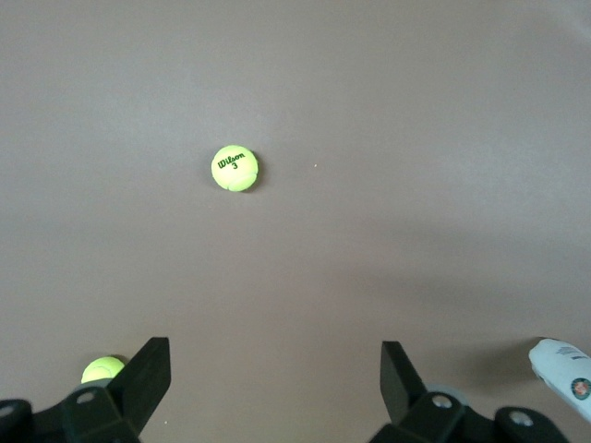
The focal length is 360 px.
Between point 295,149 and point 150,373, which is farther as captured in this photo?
point 295,149

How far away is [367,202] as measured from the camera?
22.64 inches

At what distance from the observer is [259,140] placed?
0.568 meters

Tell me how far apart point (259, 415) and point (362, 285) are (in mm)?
300

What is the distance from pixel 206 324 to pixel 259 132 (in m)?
0.335

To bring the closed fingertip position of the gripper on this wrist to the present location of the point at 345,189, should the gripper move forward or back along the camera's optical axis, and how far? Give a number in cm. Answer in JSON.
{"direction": "forward", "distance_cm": 40.9}

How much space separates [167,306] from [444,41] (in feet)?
2.023

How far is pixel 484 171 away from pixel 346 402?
452mm

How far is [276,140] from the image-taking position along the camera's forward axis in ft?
1.862

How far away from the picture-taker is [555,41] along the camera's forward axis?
0.532 m

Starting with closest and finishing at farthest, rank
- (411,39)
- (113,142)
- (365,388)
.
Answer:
(411,39) < (113,142) < (365,388)

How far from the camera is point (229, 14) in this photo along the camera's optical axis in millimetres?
544

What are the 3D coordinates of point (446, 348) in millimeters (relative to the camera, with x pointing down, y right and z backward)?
(208, 251, -602)

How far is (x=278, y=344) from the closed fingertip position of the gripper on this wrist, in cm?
47.2

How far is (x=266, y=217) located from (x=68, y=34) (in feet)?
1.385

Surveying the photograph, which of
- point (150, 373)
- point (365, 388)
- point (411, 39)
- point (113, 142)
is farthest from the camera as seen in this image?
point (365, 388)

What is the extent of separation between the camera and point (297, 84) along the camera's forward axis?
554 millimetres

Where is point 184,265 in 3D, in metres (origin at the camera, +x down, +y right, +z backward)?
(0.067, -0.192, -0.601)

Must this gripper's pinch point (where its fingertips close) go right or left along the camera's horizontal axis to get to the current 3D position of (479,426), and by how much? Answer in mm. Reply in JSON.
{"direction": "right", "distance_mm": 63}

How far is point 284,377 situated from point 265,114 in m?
0.444

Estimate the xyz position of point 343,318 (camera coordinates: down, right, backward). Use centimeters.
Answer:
(15.7, 7.5, -60.3)

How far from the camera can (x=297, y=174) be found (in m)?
0.573

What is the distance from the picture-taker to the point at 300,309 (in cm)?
60.3

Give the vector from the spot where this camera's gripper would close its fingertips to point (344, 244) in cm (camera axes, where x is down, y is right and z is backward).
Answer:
(-3.2, 8.6, -42.1)

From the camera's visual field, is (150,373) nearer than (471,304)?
Yes

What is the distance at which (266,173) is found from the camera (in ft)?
1.886

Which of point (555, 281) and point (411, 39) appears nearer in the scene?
point (411, 39)
